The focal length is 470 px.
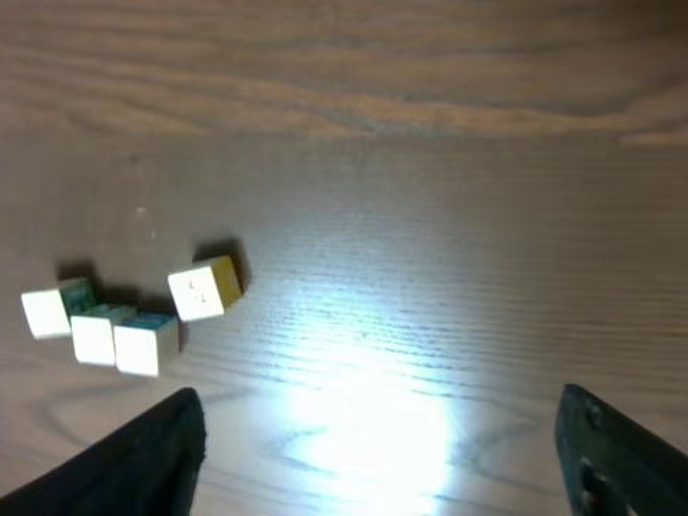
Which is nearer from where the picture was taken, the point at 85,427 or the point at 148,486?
the point at 148,486

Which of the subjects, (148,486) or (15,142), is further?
(15,142)

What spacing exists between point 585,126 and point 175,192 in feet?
0.842

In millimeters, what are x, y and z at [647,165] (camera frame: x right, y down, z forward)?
(171, -52, 250)

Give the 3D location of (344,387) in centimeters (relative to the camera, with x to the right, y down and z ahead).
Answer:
(0.1, 8.9, 32.1)

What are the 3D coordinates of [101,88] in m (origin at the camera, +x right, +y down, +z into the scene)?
(-0.157, -0.111, 0.310)

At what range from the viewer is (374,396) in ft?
1.042

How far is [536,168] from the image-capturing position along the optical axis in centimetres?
26.3

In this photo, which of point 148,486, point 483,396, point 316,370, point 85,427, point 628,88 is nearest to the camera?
point 148,486

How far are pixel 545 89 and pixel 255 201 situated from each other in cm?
18.6

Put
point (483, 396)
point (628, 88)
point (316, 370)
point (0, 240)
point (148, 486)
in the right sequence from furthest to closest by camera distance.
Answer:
1. point (0, 240)
2. point (316, 370)
3. point (483, 396)
4. point (628, 88)
5. point (148, 486)

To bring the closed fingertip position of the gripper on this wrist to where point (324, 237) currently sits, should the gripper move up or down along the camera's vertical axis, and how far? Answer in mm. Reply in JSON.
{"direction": "up", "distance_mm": 48}

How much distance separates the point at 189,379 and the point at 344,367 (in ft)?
0.384

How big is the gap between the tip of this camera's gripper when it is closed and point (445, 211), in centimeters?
20.3

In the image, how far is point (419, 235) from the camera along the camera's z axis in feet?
0.940

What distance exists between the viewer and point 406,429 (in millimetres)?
318

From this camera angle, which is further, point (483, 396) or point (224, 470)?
point (224, 470)

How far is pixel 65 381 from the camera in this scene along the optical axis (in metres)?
0.371

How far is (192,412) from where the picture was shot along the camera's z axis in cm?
9.2

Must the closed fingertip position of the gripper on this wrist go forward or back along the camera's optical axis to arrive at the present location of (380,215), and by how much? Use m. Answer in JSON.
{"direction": "forward", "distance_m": 0.194}

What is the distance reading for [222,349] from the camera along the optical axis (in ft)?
1.096

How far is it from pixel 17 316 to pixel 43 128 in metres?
0.145

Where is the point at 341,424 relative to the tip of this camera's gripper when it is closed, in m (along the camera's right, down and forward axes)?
(-0.006, 0.083, 0.233)

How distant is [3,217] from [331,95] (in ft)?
0.845

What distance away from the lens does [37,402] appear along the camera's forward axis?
0.381 m

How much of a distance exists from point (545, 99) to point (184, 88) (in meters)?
0.219

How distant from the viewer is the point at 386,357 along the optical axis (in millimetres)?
309
